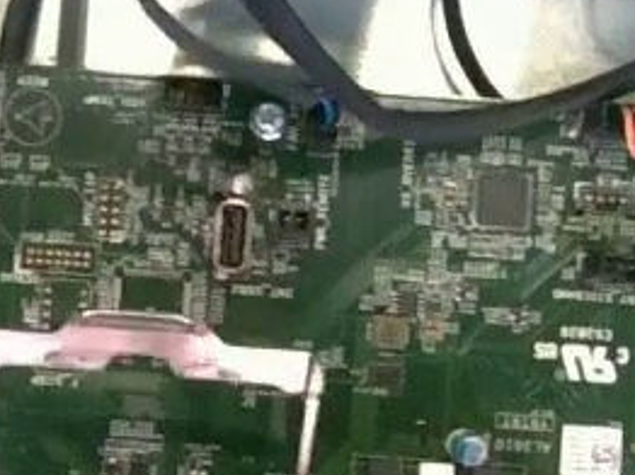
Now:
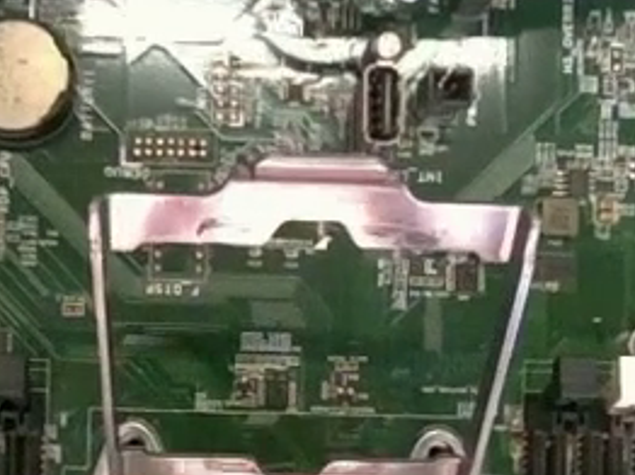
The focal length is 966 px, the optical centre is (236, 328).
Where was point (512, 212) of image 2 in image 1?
[305, 357]
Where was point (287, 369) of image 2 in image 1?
[149, 454]
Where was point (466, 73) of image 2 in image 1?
[309, 211]
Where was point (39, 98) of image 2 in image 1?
out of view
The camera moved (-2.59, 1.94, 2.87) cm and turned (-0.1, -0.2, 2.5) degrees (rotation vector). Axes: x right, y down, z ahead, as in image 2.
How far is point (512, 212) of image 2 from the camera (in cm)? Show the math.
Same point in image 1: (305, 357)
Lens distortion: small
Without the rotation = (305, 357) rotated by (0.1, 0.2, -2.5) degrees = (310, 352)
Disparity in x = 310 − 512 = -202 px
Pixels from centre = 310 − 236 = 74 px
Depth = (focal length × move right − pixels from centre × move ahead) / disparity = (966 × (-2.59) − 74 × 2.87) / (-202) = (-2501.94 − 212.38) / (-202) = -2714.32 / (-202) = 13.4 cm
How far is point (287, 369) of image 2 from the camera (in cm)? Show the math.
Same point in image 1: (149, 454)
Lens distortion: small
Without the rotation = (149, 454) rotated by (0.1, 0.2, -2.5) degrees = (158, 456)
Disparity in x = 158 − 287 = -129 px
Pixels from centre = 158 − 236 = -78 px
Depth = (focal length × move right − pixels from centre × move ahead) / disparity = (966 × (-2.59) − (-78) × 2.87) / (-129) = (-2501.94 − (-223.86)) / (-129) = -2278.08 / (-129) = 17.7 cm
